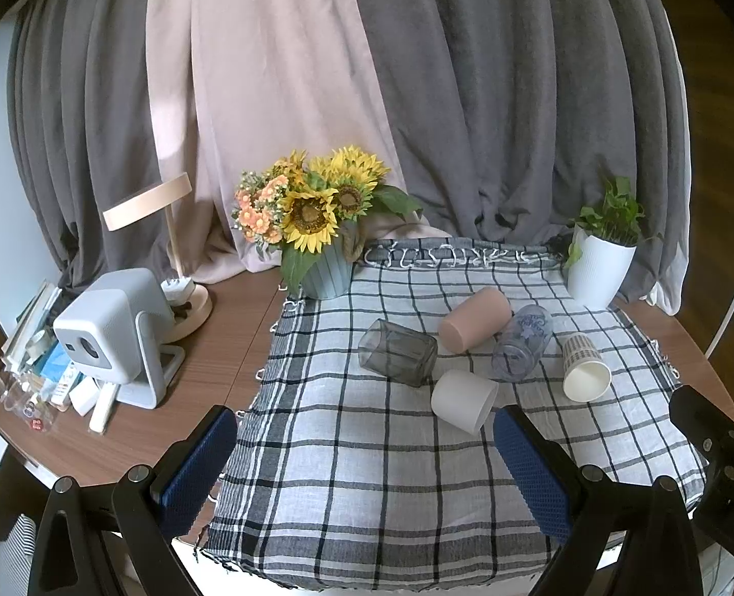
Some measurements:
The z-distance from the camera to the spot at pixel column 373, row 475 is 30.3 centimeters.
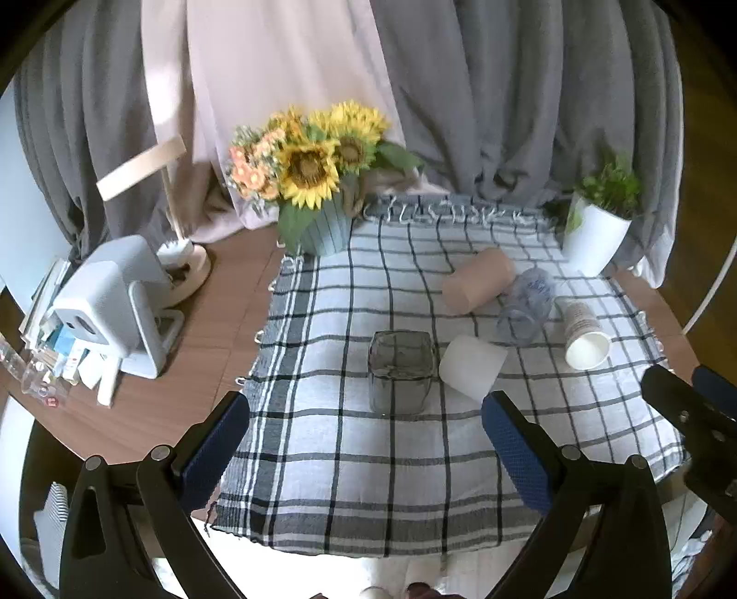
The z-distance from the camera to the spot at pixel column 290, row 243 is 39.6 centimeters.
